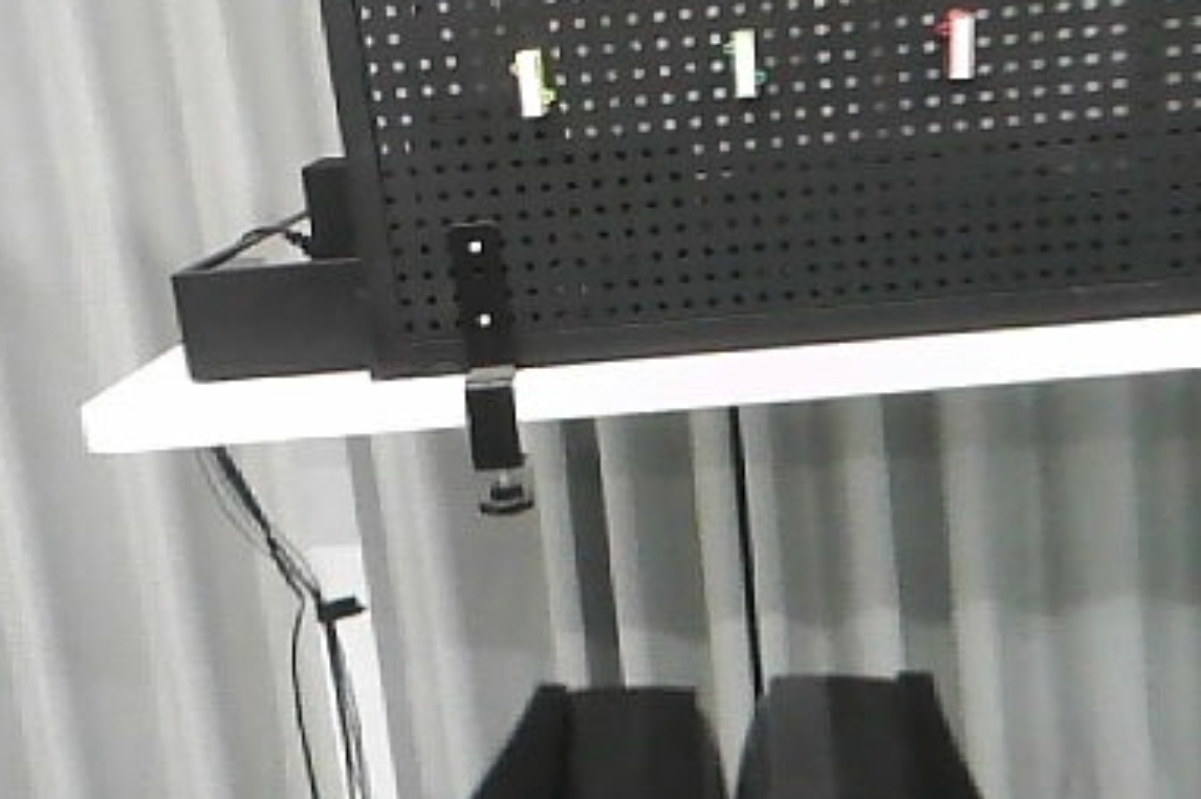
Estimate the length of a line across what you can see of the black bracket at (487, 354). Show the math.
True size ≈ 18.0 cm
Endpoints: (472, 225), (506, 513)
Apparent size = √((506 − 472)² + (513 − 225)²) = 290 px
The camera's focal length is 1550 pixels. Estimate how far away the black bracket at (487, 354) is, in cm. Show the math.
Distance = focal length × true size / apparent size = 1550 × 18.0 / 290 = 96.2 cm
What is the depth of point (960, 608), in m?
1.751
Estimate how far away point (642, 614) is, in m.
1.753
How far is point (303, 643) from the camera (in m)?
1.274
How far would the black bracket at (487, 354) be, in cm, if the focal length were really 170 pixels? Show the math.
Distance = focal length × true size / apparent size = 170 × 18.0 / 290 = 10.6 cm
